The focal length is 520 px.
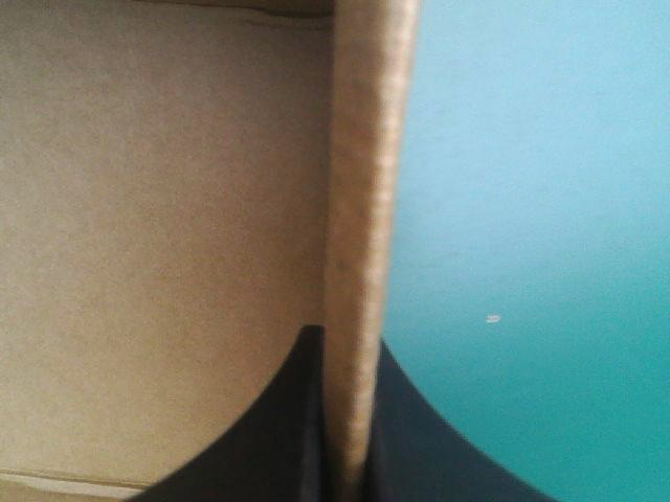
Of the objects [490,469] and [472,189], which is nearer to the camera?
[490,469]

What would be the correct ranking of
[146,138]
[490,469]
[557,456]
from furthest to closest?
[557,456]
[146,138]
[490,469]

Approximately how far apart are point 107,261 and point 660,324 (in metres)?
0.24

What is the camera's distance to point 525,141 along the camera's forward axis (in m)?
0.21

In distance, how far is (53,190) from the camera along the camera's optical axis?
0.635 ft

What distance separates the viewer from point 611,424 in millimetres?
241

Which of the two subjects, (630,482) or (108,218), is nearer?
(108,218)

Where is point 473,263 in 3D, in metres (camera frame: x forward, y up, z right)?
(0.221, -0.015, 0.060)

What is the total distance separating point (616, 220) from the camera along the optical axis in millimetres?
223

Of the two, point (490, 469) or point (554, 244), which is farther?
point (554, 244)

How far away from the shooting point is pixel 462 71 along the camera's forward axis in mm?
205

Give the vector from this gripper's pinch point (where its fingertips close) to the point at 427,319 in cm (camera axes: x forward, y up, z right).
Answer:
(10.2, -0.8, 3.9)

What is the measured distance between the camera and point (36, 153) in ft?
0.62

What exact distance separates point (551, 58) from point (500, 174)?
0.161ft

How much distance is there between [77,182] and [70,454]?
0.12 metres

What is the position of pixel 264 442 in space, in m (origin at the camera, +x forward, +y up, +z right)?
(0.072, -0.030, -0.010)

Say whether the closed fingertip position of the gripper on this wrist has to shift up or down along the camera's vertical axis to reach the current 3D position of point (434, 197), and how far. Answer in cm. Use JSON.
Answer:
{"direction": "up", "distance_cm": 4.4}

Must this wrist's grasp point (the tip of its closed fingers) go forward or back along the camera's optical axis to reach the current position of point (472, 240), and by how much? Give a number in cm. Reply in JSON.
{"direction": "forward", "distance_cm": 9.6}

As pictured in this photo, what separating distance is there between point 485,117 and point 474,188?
2.9 cm

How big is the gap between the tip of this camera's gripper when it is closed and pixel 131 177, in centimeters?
11.6

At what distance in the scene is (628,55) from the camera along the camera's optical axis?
0.687 ft

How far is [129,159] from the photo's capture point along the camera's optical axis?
0.627 feet

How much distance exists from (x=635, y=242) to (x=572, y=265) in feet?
0.10

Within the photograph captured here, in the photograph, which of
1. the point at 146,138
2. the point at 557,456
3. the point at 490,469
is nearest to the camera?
the point at 490,469

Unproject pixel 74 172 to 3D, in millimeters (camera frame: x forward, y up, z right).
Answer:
(192, 20, -95)

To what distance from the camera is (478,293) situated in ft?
0.73

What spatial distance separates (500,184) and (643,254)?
73 millimetres
